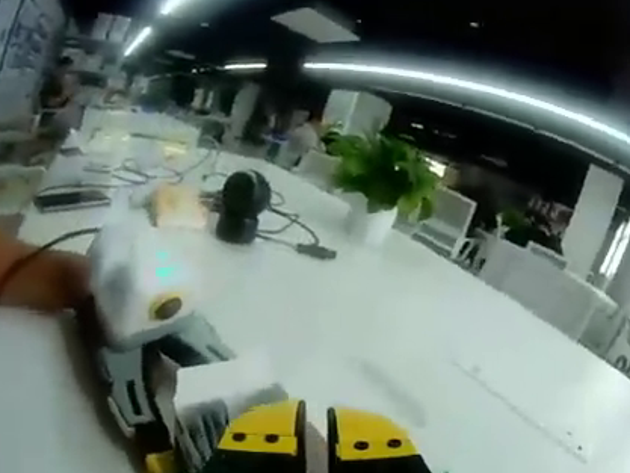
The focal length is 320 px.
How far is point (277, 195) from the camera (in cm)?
106.9
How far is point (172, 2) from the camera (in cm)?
300.2
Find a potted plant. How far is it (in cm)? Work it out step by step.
Position in the image: (384, 171)
Endpoints: (350, 193), (430, 171)
Size in pixels = sqrt((430 - 350)^2 + (193 - 171)^2) = 83 px
Real size ≈ 22.6 cm
Distance from the camera = focal length * real size / size in pixels = 320 * 22.6 / 83 = 87.1 cm
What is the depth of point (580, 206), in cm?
325.9
